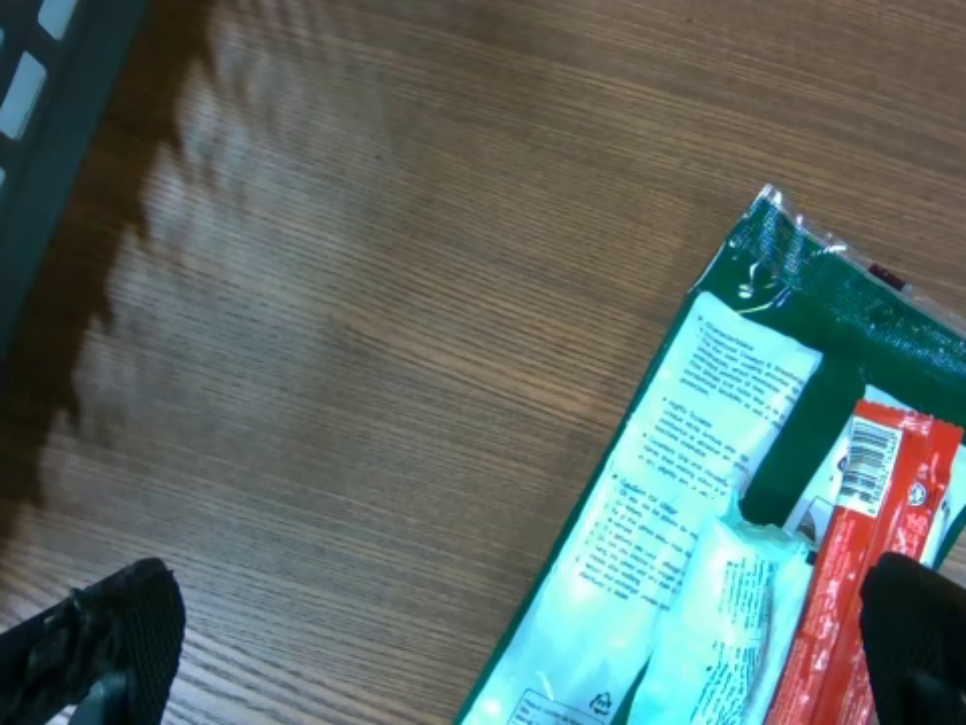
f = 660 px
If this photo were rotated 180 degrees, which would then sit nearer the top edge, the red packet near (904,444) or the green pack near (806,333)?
The red packet.
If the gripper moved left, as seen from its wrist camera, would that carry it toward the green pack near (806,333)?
No.
